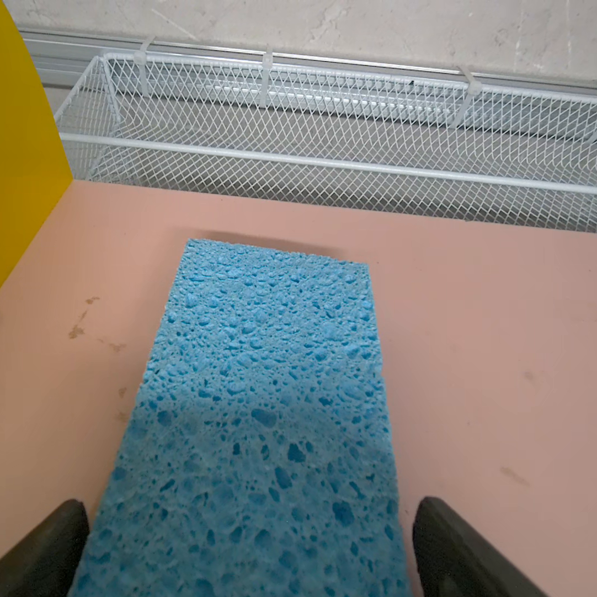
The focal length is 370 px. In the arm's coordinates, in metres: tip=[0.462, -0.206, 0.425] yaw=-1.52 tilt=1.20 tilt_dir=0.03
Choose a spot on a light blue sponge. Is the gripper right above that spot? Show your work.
Light blue sponge: pixel (247, 559)
Going straight down, the gripper lands at: (249, 528)
Offset right in the image ≈ 0.000 m
Offset up in the image ≈ -0.008 m
Image right, in the arm's axes = (cos(yaw), sin(yaw)) = (cos(-1.52), sin(-1.52)) = (0.051, -0.999)
Image up, in the arm's axes = (-sin(yaw), cos(yaw)) = (0.999, 0.051)
Move = offset right × image right + offset up × image up = 0.000 × (0.051, -0.999) + (-0.008) × (0.999, 0.051) = (-0.008, 0.000) m
Target = tip + move = (0.462, -0.206) + (-0.008, 0.000) = (0.454, -0.206) m
Distance to move = √((-0.008)² + 0.000²) = 0.008 m
Lined up (within 0.02 m)? 0.008 < 0.02, so yes
